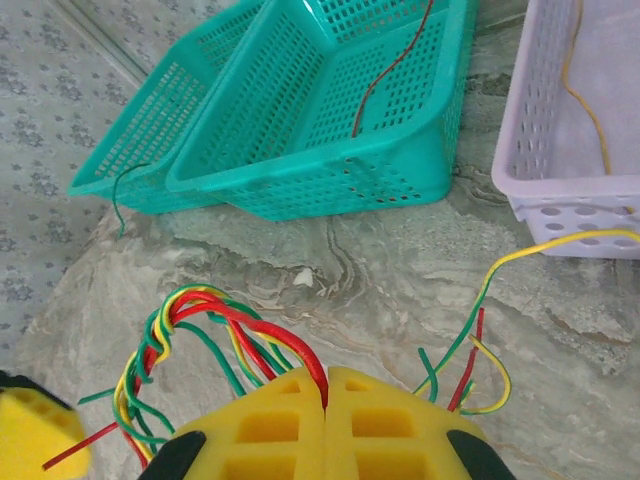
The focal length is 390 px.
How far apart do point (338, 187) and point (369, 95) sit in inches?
7.43

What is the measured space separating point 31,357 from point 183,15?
586mm

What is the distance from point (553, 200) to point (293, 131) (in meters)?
0.33

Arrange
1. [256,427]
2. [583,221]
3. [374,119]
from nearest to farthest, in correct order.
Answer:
[256,427] → [583,221] → [374,119]

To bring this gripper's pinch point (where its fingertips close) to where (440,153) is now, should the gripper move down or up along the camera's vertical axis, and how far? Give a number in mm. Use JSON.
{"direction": "up", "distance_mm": 93}

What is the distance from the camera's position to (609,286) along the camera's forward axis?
212 millimetres

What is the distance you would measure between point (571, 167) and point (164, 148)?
57.0 centimetres

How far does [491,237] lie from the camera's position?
0.27 m

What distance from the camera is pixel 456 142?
332 mm

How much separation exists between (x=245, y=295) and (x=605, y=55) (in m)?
0.36

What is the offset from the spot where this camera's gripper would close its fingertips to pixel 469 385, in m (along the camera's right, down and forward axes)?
(0.084, 0.048, 0.129)

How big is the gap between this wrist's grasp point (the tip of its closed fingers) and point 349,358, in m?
0.19

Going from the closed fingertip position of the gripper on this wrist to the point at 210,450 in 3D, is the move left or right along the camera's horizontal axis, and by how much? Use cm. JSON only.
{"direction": "left", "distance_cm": 1.8}

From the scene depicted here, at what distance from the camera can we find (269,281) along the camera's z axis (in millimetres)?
365

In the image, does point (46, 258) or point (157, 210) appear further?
point (46, 258)

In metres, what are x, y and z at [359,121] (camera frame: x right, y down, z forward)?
(0.041, -0.128, 0.419)

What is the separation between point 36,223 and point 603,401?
805 millimetres

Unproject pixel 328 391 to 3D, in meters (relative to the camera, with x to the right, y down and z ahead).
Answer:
(0.001, 0.030, 0.078)

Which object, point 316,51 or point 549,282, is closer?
point 549,282

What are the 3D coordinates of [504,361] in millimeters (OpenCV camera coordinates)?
(104, 69, 220)

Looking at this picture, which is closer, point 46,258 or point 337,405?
point 337,405

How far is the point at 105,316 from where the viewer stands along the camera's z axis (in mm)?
497

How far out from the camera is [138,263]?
0.53 m

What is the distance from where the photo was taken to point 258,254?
15.59 inches

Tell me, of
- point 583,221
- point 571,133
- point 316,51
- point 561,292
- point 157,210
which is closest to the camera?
point 583,221

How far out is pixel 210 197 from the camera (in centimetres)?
46.5

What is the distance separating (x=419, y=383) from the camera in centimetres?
24.0
